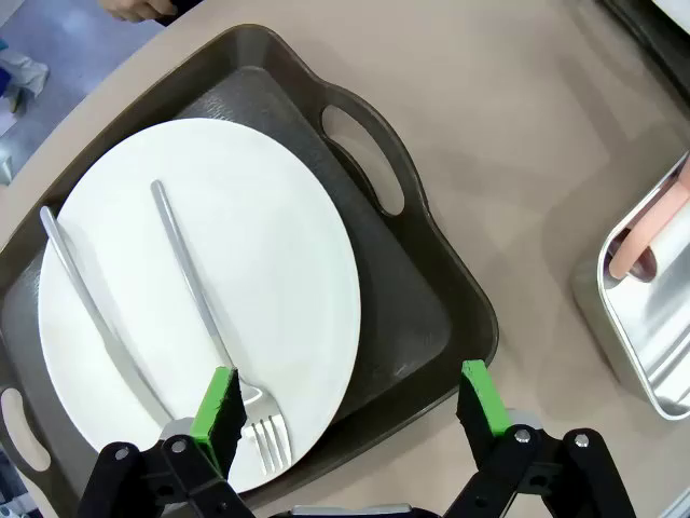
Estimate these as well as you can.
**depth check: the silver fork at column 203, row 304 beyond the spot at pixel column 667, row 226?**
Yes.

